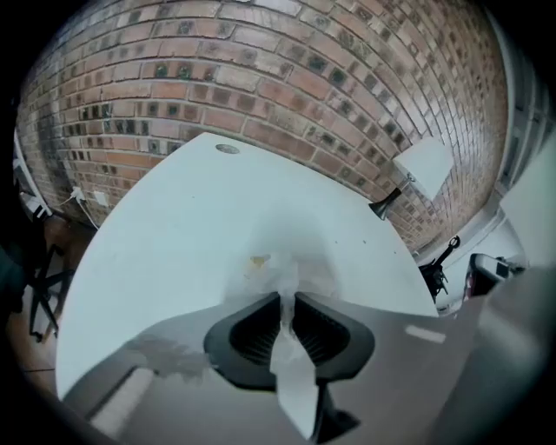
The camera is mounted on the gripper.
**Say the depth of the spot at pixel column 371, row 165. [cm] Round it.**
45 centimeters

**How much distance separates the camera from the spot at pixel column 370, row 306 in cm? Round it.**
16 centimeters

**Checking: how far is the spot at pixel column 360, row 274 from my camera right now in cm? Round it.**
20 centimeters

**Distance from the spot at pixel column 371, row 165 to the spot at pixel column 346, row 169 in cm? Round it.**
12 centimeters

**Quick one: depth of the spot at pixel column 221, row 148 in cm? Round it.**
27 centimeters

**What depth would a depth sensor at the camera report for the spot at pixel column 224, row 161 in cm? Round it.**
24 centimeters

